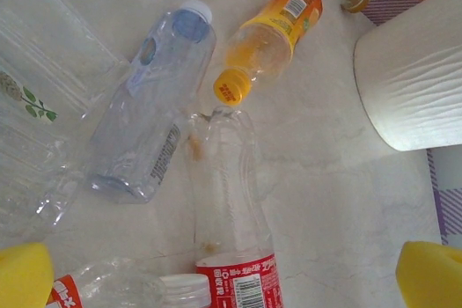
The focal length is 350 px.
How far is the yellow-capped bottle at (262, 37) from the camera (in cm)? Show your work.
Actual size ≈ 5.9 cm
Endpoints: (247, 22), (288, 63)
Size in pixels = √((288 − 247)² + (63 − 22)²) = 58 px
Distance = focal length × actual size ÷ size in pixels = 350 × 5.9 ÷ 58 = 35.6 cm
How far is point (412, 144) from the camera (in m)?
0.549
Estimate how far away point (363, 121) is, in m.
0.534
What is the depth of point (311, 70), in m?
0.473
